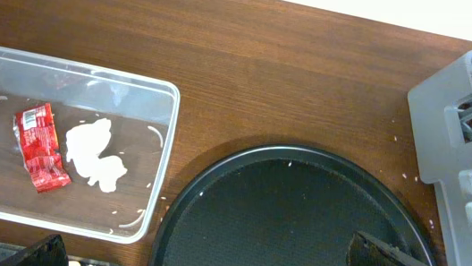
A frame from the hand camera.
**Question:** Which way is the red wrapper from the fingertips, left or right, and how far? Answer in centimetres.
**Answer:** left: 23.7

